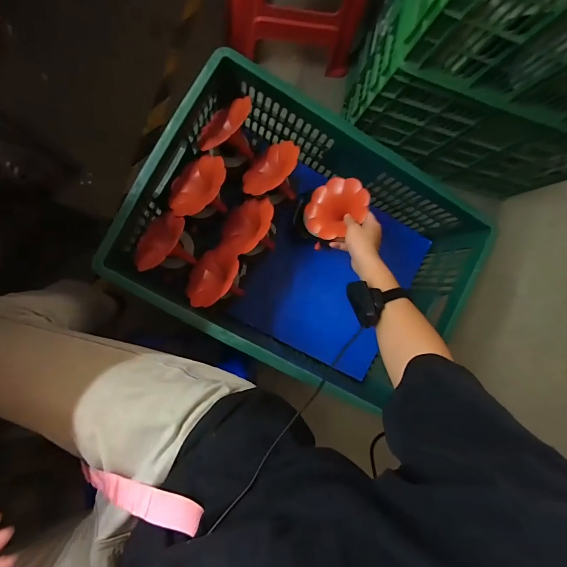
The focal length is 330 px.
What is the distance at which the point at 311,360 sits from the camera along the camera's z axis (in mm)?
780

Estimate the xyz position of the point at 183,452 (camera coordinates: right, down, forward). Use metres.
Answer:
(-0.120, 0.205, 0.394)

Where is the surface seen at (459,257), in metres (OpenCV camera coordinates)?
(0.387, -0.056, 0.714)

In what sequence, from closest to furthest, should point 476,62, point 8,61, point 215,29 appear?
1. point 476,62
2. point 8,61
3. point 215,29

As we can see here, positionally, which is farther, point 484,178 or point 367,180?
point 484,178

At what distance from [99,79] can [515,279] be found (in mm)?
1470

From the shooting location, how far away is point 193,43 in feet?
3.242

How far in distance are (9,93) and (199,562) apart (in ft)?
3.101

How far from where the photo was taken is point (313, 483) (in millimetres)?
307

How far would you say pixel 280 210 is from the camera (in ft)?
2.374

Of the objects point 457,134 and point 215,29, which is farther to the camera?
point 215,29

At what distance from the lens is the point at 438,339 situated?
42.6 cm

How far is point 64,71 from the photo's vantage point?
0.788 metres

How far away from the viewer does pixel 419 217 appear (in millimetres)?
779

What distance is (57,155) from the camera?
830 millimetres

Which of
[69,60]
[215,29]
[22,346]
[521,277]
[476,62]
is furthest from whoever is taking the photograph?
[521,277]

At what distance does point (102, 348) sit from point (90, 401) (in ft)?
0.232

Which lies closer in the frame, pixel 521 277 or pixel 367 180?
pixel 367 180

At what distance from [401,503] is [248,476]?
0.197 m

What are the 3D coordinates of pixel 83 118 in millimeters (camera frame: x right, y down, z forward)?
(-523, -433, 853)

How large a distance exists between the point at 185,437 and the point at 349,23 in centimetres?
103.3

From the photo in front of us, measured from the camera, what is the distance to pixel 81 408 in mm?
393

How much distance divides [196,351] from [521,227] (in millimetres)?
1223
